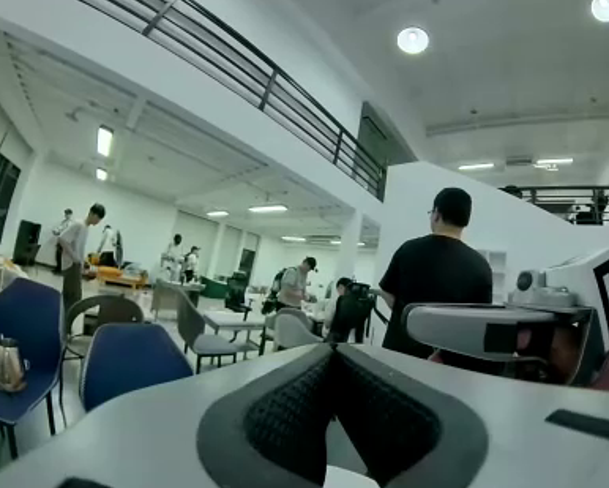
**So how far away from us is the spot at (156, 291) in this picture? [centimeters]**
460.5 cm

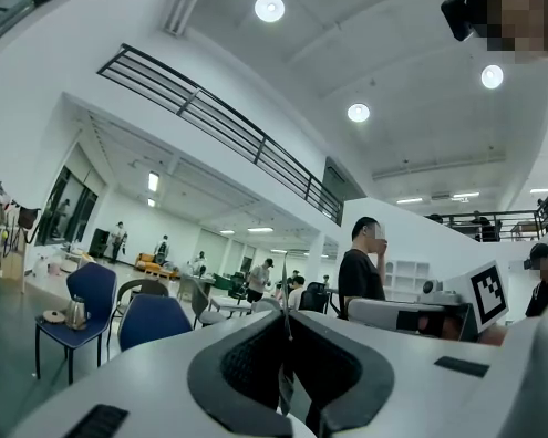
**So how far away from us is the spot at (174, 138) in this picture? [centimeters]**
229.4 cm

